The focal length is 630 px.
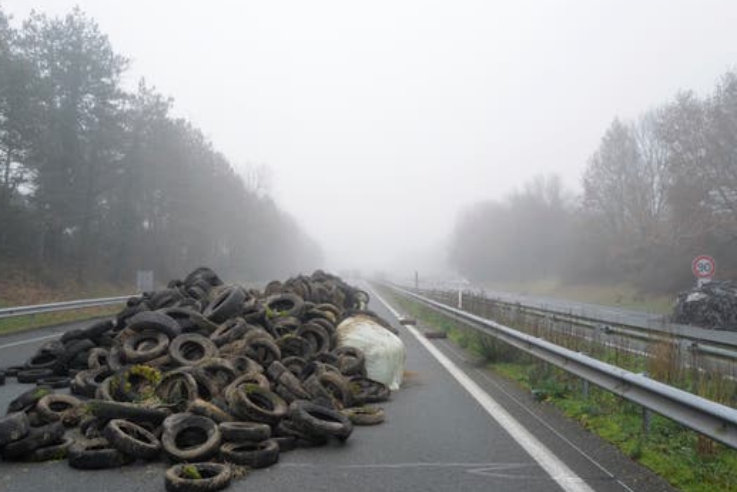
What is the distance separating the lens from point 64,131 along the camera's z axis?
3386 cm

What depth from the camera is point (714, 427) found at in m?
4.44

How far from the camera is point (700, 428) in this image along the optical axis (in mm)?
4613

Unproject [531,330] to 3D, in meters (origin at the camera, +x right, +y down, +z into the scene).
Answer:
(3.05, 1.59, 11.90)

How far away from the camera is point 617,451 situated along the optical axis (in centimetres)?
562

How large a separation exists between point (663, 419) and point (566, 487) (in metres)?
2.70

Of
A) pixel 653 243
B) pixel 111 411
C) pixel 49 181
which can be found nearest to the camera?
pixel 111 411

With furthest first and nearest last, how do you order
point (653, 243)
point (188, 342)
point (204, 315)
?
point (653, 243) → point (204, 315) → point (188, 342)

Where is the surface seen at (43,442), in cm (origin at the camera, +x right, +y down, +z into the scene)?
(-285, 173, 540)

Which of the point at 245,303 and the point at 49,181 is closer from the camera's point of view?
the point at 245,303

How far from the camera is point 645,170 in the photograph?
53.8 meters

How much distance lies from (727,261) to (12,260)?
38126 millimetres

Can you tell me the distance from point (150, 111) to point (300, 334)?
37441mm

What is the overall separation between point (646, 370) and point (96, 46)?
34999 mm

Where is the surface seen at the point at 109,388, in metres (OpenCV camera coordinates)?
(-2.89, 1.59, 6.90)

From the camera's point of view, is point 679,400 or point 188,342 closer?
point 679,400

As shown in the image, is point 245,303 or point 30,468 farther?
point 245,303

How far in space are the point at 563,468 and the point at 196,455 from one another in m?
2.98

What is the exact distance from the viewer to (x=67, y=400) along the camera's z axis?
21.5ft

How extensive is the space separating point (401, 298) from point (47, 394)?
31307 millimetres

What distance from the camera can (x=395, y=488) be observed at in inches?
180

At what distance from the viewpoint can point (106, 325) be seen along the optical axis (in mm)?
10396

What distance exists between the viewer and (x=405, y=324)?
19574mm
